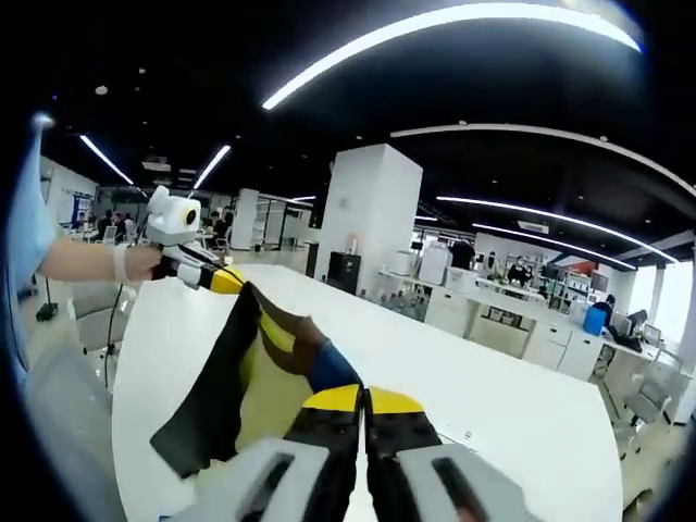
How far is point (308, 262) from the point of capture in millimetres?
3805

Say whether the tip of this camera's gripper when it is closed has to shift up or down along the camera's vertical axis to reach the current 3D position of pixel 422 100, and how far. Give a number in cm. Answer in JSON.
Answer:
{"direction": "up", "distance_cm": 191.5}

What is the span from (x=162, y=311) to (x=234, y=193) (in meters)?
5.997

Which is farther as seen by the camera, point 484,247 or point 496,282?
point 484,247

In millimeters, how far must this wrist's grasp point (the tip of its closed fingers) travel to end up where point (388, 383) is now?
465

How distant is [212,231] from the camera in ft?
14.595

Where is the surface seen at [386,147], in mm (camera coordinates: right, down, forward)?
(366, -1788, 2728)

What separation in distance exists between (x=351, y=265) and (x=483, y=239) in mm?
4562

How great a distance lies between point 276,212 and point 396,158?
3.434m

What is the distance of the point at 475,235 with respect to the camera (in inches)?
223.68

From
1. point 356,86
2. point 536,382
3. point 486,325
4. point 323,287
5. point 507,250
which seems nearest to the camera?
point 536,382

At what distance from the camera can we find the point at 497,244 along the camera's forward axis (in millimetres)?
5364

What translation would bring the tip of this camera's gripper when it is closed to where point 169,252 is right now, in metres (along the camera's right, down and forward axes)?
(-0.257, -0.090, 0.092)

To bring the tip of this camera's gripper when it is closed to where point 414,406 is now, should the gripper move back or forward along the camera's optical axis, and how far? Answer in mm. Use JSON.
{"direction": "back", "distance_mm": 40}

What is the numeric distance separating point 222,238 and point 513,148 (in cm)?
586.3

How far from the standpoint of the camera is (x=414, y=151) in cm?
302.7

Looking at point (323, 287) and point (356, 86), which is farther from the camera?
point (356, 86)

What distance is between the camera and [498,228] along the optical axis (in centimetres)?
527.3

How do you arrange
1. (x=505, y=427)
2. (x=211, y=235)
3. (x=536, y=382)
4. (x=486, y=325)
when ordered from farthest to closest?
(x=211, y=235), (x=486, y=325), (x=536, y=382), (x=505, y=427)

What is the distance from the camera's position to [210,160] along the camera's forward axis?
3817 mm

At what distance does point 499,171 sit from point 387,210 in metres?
1.994

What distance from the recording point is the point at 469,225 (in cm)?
528.7

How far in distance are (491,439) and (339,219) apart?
3.156m

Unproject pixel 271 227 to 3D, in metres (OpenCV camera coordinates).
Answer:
(-2.162, -1.265, 5.247)

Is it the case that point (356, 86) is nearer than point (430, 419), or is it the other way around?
point (430, 419)

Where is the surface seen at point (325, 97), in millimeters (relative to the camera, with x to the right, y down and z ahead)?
(-384, -2067, 1981)

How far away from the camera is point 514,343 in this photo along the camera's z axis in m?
3.034
